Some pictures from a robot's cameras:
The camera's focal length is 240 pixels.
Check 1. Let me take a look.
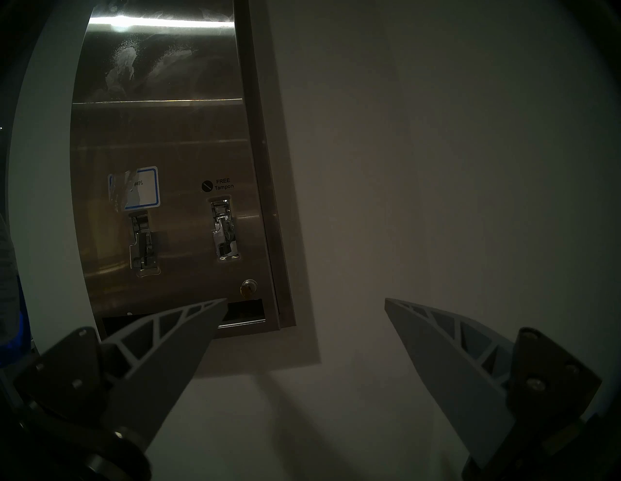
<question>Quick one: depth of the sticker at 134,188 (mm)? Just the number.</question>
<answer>317</answer>
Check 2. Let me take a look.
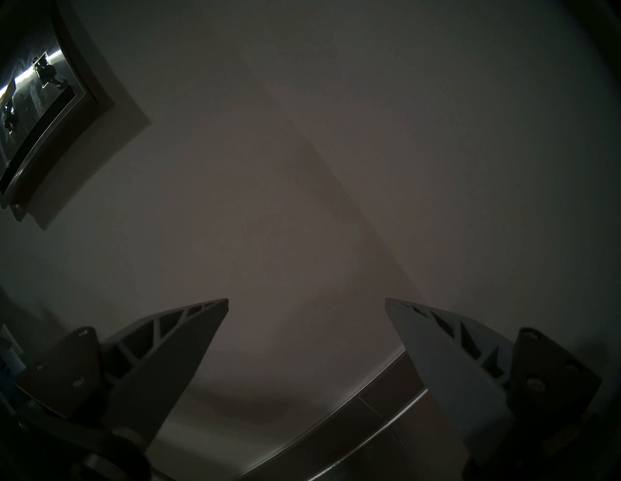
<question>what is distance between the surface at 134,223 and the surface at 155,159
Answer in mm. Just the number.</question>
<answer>126</answer>
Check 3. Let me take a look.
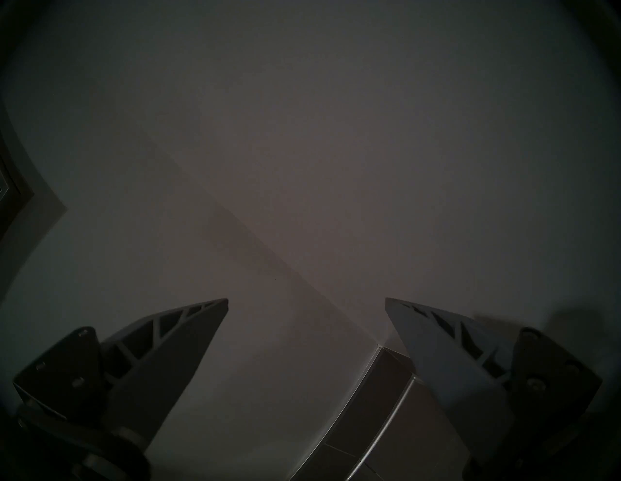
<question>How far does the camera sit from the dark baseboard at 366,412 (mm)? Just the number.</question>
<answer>579</answer>
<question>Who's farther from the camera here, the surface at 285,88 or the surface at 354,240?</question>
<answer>surface at 354,240</answer>
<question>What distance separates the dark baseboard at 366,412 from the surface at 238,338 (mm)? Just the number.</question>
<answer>414</answer>
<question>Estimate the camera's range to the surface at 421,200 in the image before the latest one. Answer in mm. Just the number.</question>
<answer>306</answer>
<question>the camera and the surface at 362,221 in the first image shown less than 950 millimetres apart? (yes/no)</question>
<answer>yes</answer>
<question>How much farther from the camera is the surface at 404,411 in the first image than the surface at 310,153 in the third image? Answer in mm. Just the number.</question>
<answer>230</answer>
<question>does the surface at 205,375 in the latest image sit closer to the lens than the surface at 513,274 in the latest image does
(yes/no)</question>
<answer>no</answer>
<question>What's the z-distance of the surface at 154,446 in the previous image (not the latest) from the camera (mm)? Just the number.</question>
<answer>473</answer>
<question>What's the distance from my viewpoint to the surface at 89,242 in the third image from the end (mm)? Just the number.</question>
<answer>318</answer>
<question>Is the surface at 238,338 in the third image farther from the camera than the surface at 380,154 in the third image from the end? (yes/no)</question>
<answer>yes</answer>
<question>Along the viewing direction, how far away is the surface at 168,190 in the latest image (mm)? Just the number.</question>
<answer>448</answer>
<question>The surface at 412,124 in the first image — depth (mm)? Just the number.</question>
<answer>388</answer>
